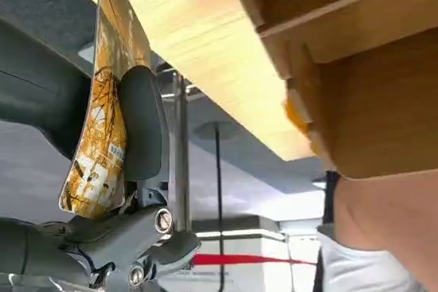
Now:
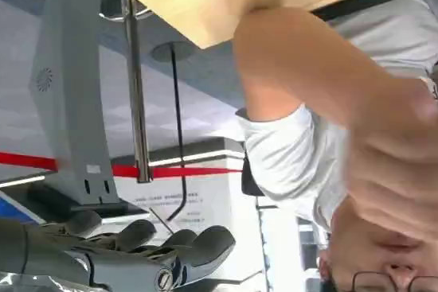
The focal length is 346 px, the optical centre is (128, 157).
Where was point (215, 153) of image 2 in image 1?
[250, 232]
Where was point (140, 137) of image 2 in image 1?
[184, 219]
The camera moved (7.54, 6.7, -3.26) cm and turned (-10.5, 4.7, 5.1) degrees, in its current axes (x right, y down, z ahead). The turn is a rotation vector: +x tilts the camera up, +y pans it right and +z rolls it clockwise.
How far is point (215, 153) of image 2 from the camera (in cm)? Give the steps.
In image 1: (250, 232)
Lens distortion: small
With the camera's turn undone = (250, 232) rotated by (10.5, -4.7, -5.1) degrees = (220, 157)
Disparity in x = 220 - 215 = 5 px, too small to triangulate
Depth ≈ 528.9 cm
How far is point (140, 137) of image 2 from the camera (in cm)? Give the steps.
In image 1: (184, 219)
Lens distortion: small
With the camera's turn undone = (184, 219) rotated by (10.5, -4.7, -5.1) degrees = (157, 151)
Disparity in x = 157 - 140 = 17 px
Pixels from centre = 157 - 128 = 29 px
Depth = (focal length × move right - pixels from centre × move ahead) / disparity = (346 × 7.54 - 29 × (-3.26)) / 17 = (2608.84 - (-94.54)) / 17 = 2703.38 / 17 = 159.0 cm
